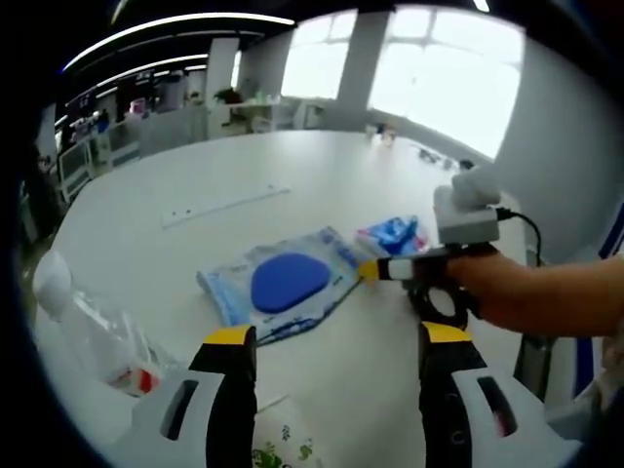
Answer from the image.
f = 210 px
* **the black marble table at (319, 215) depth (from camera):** Black marble table not visible
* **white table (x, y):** (292, 175)
